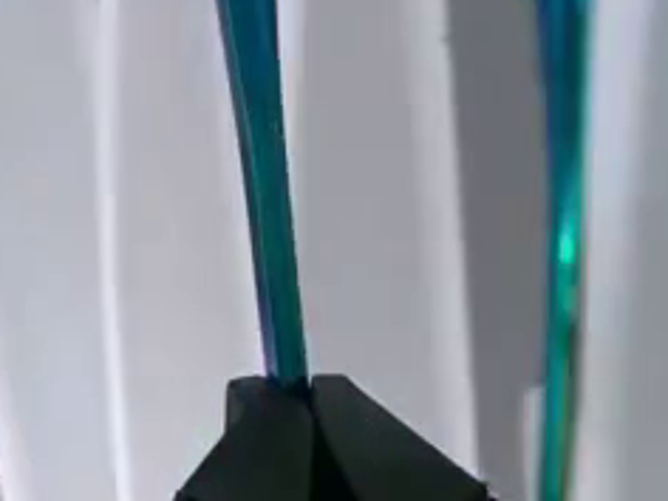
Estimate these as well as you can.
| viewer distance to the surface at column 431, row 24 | 16.4 cm |
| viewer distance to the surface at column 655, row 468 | 15.0 cm |
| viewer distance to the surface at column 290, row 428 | 8.7 cm |
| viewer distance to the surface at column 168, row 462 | 22.0 cm |
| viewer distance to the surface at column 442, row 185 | 17.3 cm |
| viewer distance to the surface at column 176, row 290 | 21.3 cm |
